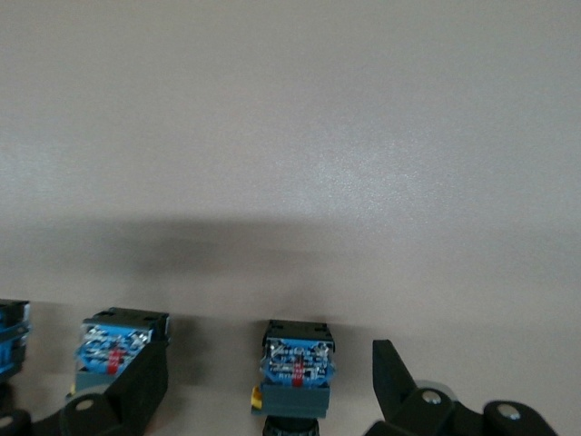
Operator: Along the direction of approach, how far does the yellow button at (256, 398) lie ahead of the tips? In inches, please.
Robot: 0.3
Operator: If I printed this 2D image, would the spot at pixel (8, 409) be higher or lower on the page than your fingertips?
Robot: lower
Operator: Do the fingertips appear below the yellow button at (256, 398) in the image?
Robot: no
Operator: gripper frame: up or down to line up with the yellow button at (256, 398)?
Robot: down
